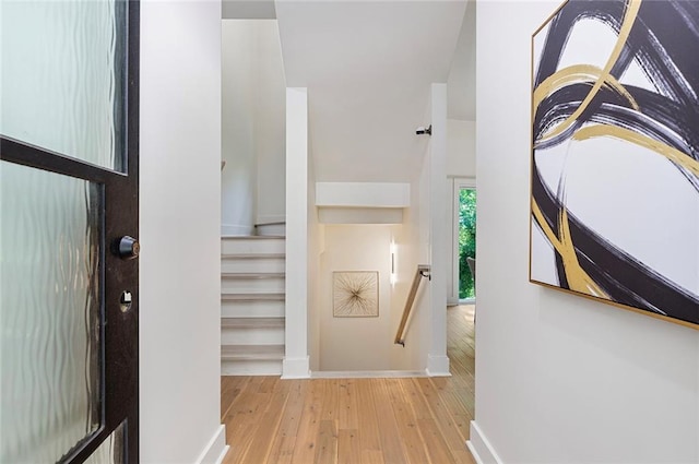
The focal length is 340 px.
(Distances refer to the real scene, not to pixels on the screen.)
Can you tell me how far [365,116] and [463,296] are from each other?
12.6 ft

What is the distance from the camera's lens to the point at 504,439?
133cm

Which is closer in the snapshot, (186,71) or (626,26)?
(626,26)

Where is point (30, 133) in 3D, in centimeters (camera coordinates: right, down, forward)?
(-63, -19, 66)

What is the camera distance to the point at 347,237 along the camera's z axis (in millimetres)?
5398

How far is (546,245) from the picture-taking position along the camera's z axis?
102 centimetres

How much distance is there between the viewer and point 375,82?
2682 mm

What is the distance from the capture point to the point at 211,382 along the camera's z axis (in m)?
1.47

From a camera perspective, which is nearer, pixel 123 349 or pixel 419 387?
pixel 123 349

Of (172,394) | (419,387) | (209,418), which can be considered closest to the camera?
(172,394)

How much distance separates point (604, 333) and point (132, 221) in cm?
127

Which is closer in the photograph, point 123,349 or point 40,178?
point 40,178

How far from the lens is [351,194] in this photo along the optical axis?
12.0ft

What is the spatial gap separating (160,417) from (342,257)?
14.3ft

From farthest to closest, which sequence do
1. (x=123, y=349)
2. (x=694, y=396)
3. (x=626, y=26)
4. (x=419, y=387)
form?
(x=419, y=387), (x=123, y=349), (x=626, y=26), (x=694, y=396)

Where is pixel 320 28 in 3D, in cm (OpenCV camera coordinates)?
(-20, -140, 231)

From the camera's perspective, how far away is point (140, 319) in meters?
0.99

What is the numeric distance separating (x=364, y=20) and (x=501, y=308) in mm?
2006

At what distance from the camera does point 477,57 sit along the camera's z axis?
1.68 m

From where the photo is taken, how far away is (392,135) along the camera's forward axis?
312 cm

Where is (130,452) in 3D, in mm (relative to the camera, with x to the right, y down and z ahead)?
(-594, 598, 911)

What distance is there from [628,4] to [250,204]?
4.41m

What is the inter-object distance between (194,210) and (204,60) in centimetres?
65
